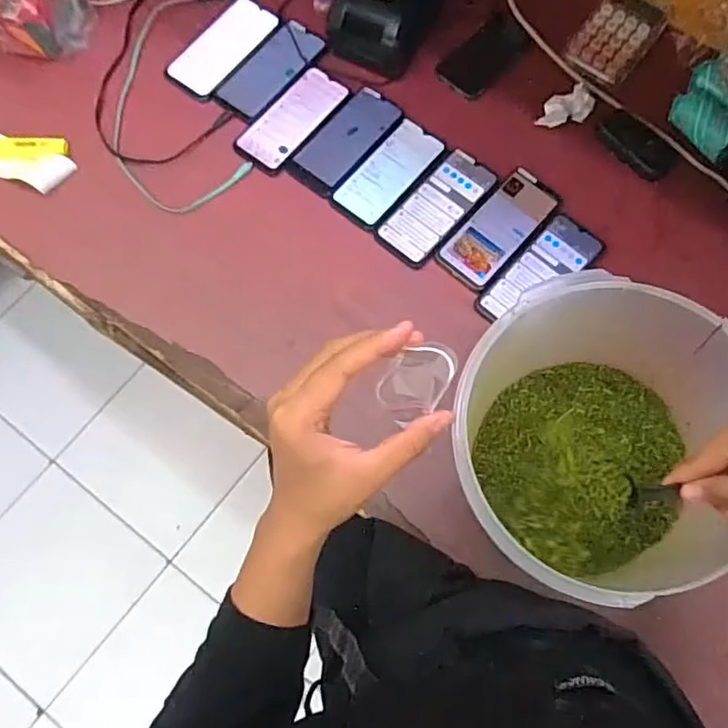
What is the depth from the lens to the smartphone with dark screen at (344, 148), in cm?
78.4
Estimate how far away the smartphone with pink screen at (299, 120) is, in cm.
79.2
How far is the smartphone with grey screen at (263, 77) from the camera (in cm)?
81.2
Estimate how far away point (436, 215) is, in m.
0.749
